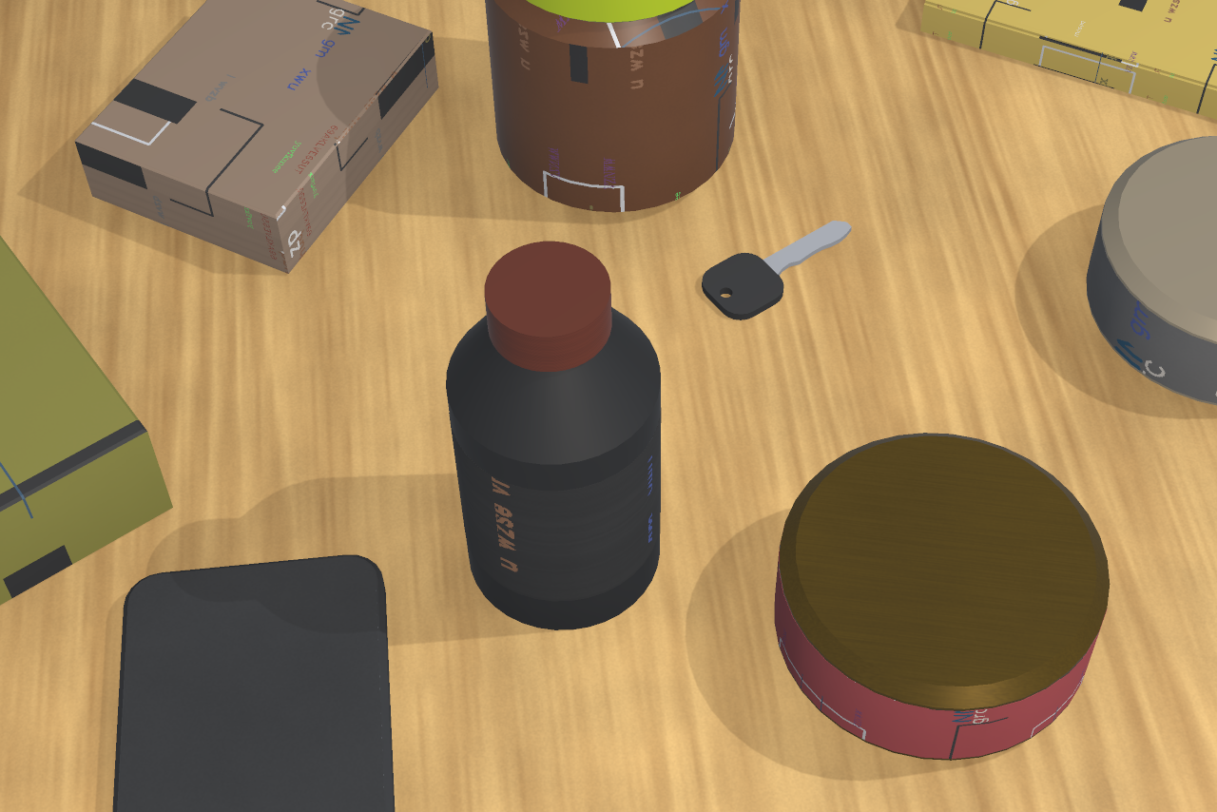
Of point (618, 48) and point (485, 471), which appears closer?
point (485, 471)

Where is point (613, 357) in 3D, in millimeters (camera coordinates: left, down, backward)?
(-1, -12, -478)

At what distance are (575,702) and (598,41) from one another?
0.621 ft

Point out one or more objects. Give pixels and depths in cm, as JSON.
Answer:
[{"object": "bottle", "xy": [557, 442], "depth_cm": 47.7}, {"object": "box", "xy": [260, 122], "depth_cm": 62.4}]

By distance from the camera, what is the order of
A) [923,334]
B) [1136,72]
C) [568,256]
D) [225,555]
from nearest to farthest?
[568,256]
[225,555]
[923,334]
[1136,72]

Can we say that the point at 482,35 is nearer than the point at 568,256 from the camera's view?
No

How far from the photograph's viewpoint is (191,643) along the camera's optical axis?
0.530 m

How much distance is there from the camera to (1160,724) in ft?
1.704

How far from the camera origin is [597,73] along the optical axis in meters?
0.580

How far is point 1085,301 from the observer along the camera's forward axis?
1.995 ft

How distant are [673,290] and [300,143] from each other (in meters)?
0.125

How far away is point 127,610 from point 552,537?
0.402ft

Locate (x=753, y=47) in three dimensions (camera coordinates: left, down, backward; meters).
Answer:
(-0.050, -0.123, -0.680)

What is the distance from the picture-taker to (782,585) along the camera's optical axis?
51.2cm

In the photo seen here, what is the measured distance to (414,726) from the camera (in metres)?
0.523

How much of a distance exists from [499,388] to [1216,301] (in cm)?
21.7

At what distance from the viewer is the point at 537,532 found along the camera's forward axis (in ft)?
1.650

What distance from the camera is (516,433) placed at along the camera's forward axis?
47.8 cm
